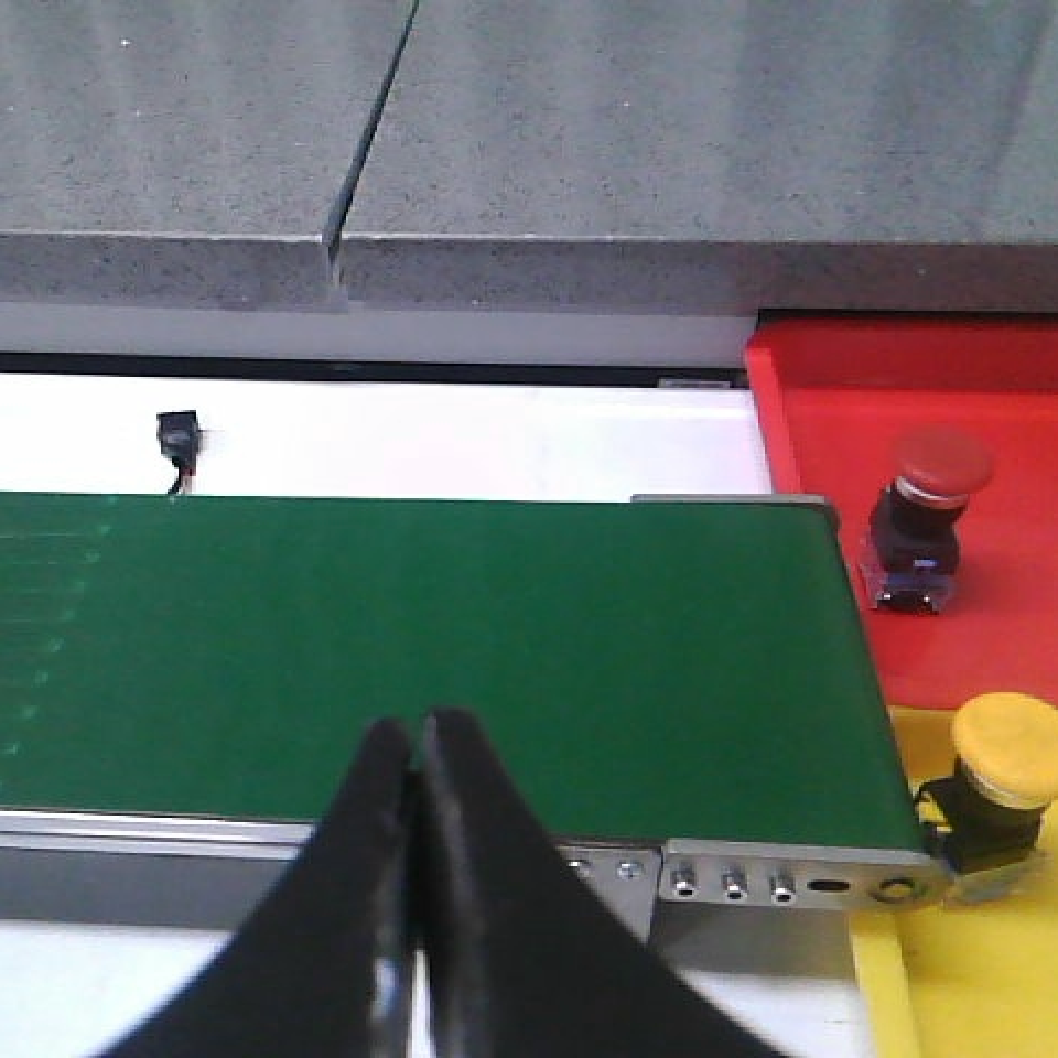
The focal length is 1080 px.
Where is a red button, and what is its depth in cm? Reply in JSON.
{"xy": [944, 461], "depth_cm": 42.7}
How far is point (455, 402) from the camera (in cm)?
60.0
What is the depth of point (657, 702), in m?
0.36
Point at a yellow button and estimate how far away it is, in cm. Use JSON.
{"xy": [1023, 754], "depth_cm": 32.9}
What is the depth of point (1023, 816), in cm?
33.6
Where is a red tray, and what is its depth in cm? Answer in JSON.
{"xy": [1032, 622], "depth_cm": 46.2}
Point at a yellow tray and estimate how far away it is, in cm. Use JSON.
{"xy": [1019, 975], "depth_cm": 35.6}
